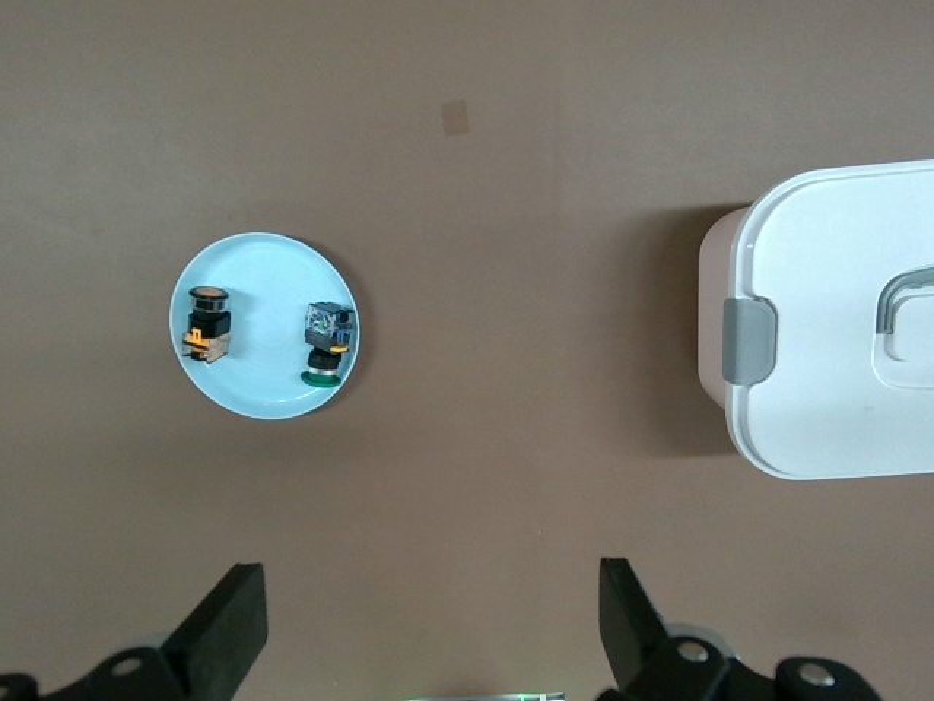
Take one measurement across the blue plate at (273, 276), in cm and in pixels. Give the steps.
Actual span ≈ 18.6 cm
Edges: (264, 232), (264, 418)
Span in pixels = 418 - 232 = 186 px
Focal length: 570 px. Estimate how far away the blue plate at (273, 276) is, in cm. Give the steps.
Distance = focal length * actual span / span in pixels = 570 * 18.6 / 186 = 57.0 cm
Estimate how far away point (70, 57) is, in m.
0.518
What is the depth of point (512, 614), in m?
0.644
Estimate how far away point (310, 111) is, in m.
0.528
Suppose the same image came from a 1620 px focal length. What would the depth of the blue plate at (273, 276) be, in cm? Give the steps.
Distance = focal length * actual span / span in pixels = 1620 * 18.6 / 186 = 162.0 cm
